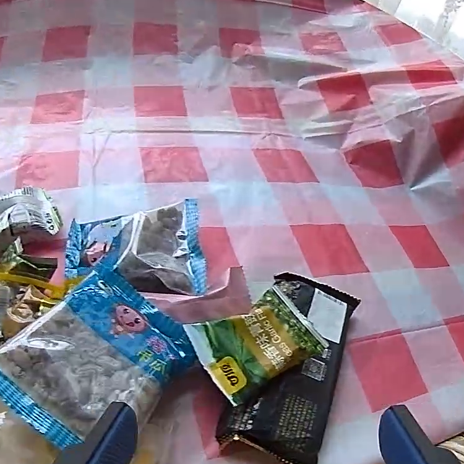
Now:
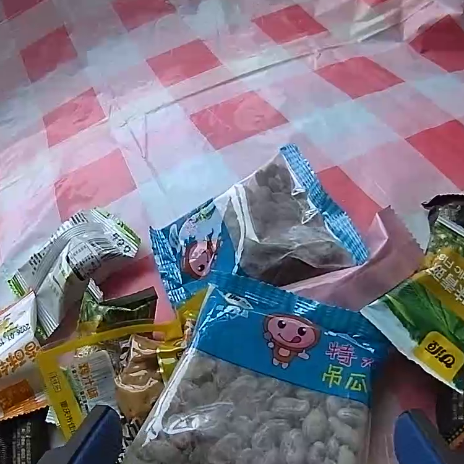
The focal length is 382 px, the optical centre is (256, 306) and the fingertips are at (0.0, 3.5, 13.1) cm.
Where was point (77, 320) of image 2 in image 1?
out of view
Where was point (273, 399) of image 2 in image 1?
[100, 354]
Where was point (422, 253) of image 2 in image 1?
[250, 306]
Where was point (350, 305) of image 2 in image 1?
[178, 319]
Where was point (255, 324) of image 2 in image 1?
[110, 305]
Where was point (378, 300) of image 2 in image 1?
[199, 323]
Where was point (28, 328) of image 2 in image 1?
out of view
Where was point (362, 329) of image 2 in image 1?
[182, 339]
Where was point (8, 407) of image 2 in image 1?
out of view
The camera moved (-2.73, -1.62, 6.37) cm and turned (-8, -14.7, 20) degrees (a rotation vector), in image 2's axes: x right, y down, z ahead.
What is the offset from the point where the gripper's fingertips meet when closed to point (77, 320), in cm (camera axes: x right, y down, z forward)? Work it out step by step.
Match in image 1: out of view, so can't triangulate
Estimated depth ~ 18.1 cm
Right of the camera ~ -9.2 cm
Down from the camera ~ 0.7 cm
From the fingertips = (right, down, depth) - fingertips = (-9.2, 0.7, 18.1) - (0.0, 3.5, 13.1) = (-9.2, -2.8, 5.0) cm
Is that point where the fingertips would close? no
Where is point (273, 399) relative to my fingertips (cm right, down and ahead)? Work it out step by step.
Match in image 1: (100, 354)
Lens distortion: too large to triangulate
Estimated depth ~ 12.1 cm
Right of the camera = (x - centre x) * depth / focal length = (273 - 256) * 12.1 / 382 = 0.5 cm
Down from the camera = (y - centre y) * depth / focal length = (399 - 306) * 12.1 / 382 = 2.9 cm
From the fingertips = (right, down, depth) - fingertips = (0.5, 2.9, 12.1) - (0.0, 3.5, 13.1) = (0.5, -0.6, -1.0) cm
Is that point where the fingertips would close? yes
